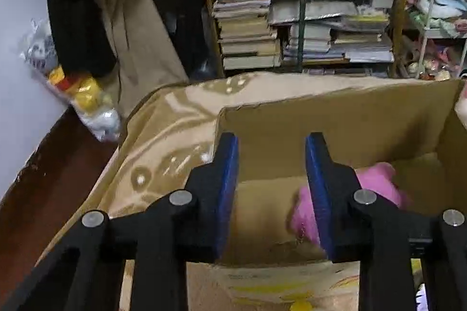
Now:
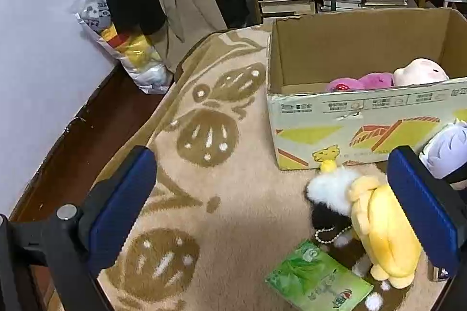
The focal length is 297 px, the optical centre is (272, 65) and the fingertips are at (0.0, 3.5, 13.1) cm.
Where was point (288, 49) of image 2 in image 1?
[243, 141]
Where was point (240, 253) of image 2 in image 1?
out of view
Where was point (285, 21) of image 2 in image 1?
[240, 97]
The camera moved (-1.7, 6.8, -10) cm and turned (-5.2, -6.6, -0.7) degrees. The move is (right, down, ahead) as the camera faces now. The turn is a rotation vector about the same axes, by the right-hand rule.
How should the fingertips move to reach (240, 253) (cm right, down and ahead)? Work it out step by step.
In image 1: out of view, so can't triangulate
Estimated depth ≈ 24.3 cm
Right of the camera ≈ -3.0 cm
Down from the camera ≈ 18.1 cm
From the fingertips = (right, down, depth) - fingertips = (-3.0, 18.1, 24.3) - (0.0, 3.5, 13.1) = (-3.0, 14.6, 11.2) cm
Between the fingers? no
